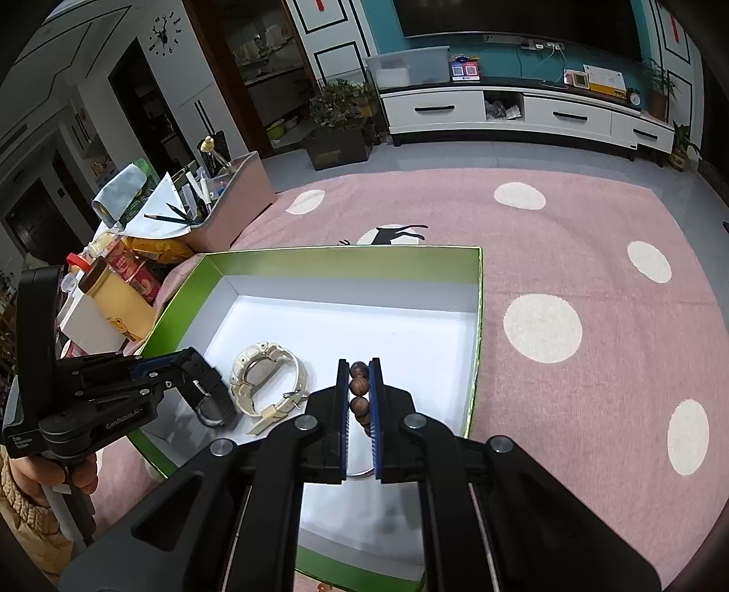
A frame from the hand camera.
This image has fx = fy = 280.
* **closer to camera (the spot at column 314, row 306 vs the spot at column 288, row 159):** The spot at column 314, row 306
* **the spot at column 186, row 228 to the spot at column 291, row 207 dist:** 181 mm
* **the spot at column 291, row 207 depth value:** 441 mm
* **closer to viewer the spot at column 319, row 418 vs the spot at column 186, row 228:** The spot at column 319, row 418
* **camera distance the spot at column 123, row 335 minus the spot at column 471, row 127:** -1026 mm
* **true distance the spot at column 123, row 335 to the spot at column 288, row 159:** 2149 mm
